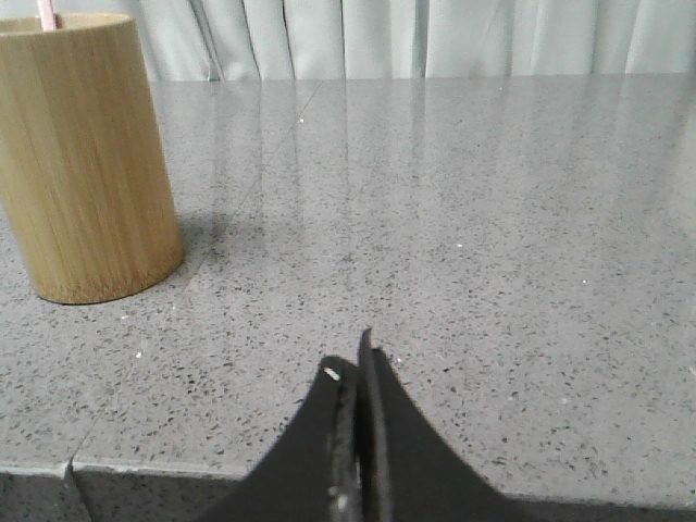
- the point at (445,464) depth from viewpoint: 73 millimetres
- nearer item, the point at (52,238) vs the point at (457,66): The point at (52,238)
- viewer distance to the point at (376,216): 354 millimetres
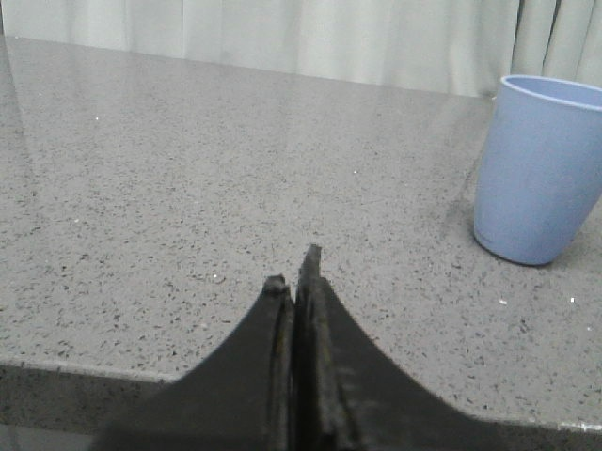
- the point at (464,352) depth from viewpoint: 218 millimetres
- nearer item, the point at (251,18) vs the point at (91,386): The point at (91,386)
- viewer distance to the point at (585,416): 192 millimetres
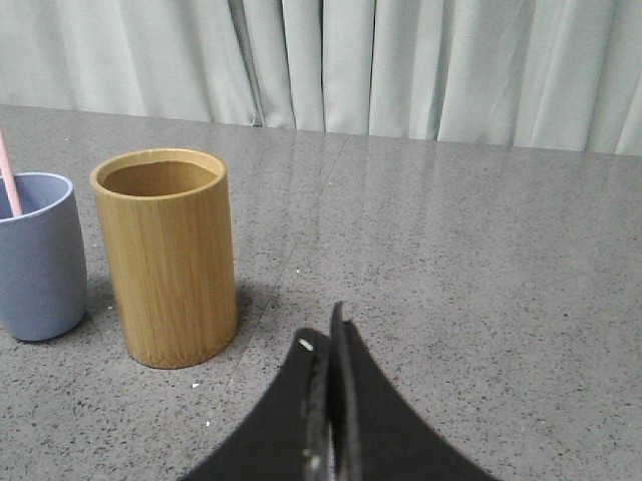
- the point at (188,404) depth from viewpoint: 312 millimetres
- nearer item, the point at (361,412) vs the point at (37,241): The point at (361,412)
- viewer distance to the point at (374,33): 720 millimetres
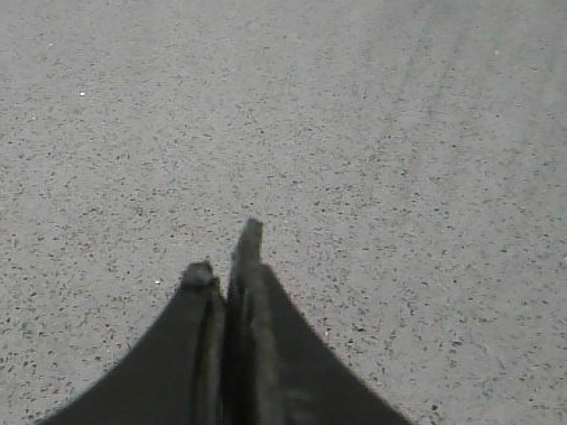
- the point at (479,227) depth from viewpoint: 402 millimetres
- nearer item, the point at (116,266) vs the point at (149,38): The point at (116,266)
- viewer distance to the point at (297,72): 554 millimetres
